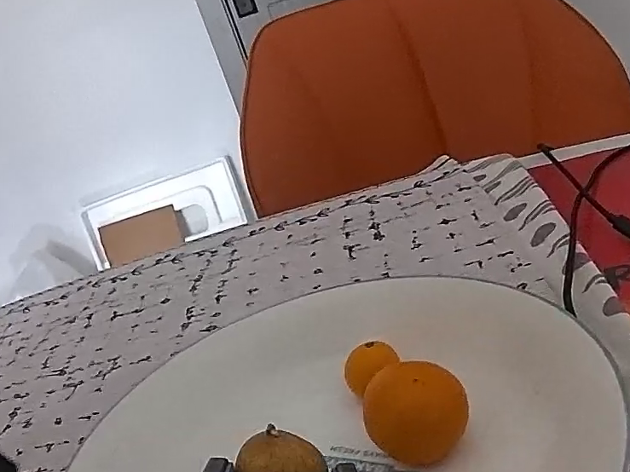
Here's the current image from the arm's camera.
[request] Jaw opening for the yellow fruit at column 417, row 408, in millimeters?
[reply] 38 mm
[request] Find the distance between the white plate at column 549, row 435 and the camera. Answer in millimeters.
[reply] 200 mm
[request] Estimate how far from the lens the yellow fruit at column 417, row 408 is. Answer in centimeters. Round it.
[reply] 22 cm
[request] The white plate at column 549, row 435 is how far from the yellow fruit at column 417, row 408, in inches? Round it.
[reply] 2 in
